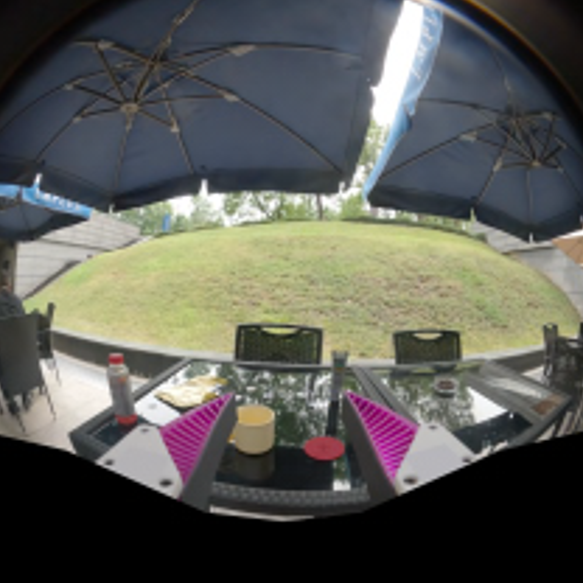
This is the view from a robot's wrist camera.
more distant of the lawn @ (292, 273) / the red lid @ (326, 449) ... the lawn
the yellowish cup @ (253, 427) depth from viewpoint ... 0.41 meters
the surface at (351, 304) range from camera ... 3.82 meters
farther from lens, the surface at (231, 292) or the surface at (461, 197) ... the surface at (231, 292)
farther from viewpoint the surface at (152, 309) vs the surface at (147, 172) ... the surface at (152, 309)
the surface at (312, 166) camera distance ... 1.88 meters
